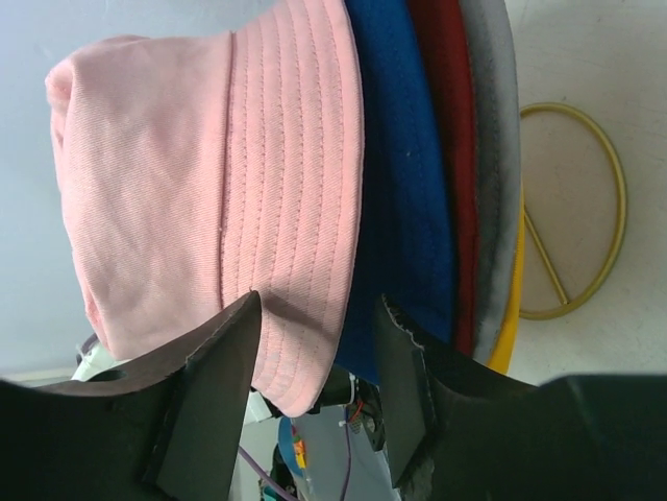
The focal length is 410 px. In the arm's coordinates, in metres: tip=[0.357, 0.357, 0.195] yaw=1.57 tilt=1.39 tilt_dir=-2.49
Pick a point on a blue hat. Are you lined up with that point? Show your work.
Blue hat: at (403, 263)
Going straight down, the gripper lands at: (316, 302)
Error right in the image: about 0.012 m
Error up in the image: about 0.015 m
Image right, in the arm's axes = (cos(yaw), sin(yaw)) = (cos(1.57), sin(1.57)) = (0.001, 1.000)
Image up, in the arm's axes = (-sin(yaw), cos(yaw)) = (-1.000, 0.001)
Move = error right * image right + error up * image up = 0.012 * (0.001, 1.000) + 0.015 * (-1.000, 0.001) = (-0.015, 0.012) m
Target = tip + move = (0.357, 0.357) + (-0.015, 0.012) = (0.342, 0.369) m
Length of the move = sqrt((-0.015)^2 + 0.012^2) = 0.019 m
Lined up (within 0.02 m)? 0.019 < 0.02, so yes
